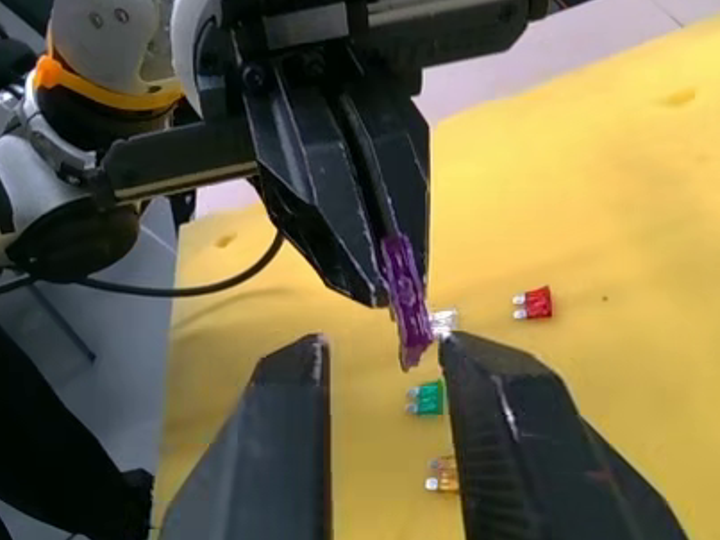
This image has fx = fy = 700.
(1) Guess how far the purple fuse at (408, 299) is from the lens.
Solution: 11.6cm
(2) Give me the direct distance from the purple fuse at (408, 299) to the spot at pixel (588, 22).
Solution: 53.6cm
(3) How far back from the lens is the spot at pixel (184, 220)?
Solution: 54.4cm
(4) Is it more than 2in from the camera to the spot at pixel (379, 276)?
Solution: yes
